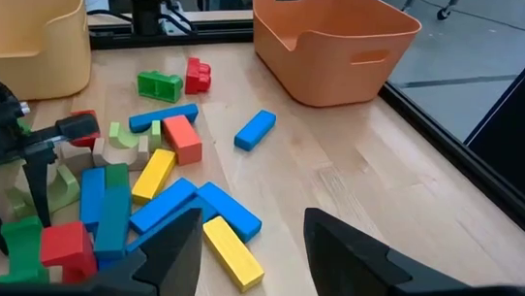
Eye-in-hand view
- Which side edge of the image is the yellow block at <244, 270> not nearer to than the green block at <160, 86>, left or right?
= left
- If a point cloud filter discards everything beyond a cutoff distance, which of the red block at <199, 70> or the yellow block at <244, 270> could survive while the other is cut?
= the yellow block
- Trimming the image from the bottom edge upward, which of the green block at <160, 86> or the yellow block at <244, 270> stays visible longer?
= the green block
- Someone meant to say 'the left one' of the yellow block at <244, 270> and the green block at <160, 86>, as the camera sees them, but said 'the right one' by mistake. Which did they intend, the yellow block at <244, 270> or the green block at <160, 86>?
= the green block
